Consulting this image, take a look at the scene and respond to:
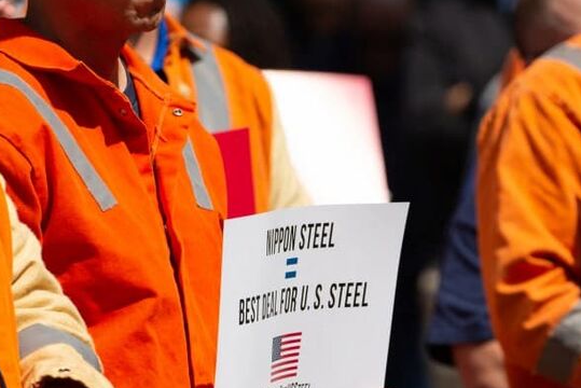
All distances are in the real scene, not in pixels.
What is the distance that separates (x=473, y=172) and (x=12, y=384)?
605 cm

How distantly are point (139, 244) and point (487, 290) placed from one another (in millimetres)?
2340

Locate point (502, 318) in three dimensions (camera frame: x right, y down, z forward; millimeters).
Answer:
(507, 297, 9495)

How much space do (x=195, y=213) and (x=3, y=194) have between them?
3.20 ft

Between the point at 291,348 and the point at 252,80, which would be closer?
the point at 291,348

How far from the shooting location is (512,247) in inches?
370

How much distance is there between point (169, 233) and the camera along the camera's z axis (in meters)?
7.72

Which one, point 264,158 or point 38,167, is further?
point 264,158

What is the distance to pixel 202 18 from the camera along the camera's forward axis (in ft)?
42.3

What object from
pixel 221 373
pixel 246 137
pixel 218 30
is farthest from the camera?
pixel 218 30

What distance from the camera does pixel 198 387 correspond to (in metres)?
7.67

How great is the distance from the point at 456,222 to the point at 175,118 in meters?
4.29

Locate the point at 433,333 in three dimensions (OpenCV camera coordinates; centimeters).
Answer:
(43, 42, 1200)

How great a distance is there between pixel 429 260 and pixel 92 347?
11200 mm

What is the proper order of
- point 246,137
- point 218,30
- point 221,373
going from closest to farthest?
point 221,373 < point 246,137 < point 218,30

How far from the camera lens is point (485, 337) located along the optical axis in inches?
467

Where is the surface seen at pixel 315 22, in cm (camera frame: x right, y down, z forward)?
(15, -104, 2396)

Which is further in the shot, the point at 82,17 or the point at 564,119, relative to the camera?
the point at 564,119

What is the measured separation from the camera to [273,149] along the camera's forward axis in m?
9.70

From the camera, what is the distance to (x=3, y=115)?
7.55 metres

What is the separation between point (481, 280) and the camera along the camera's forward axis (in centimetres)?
1200

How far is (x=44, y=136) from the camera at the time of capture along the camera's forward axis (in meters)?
7.55

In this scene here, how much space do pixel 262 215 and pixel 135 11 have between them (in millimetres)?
947
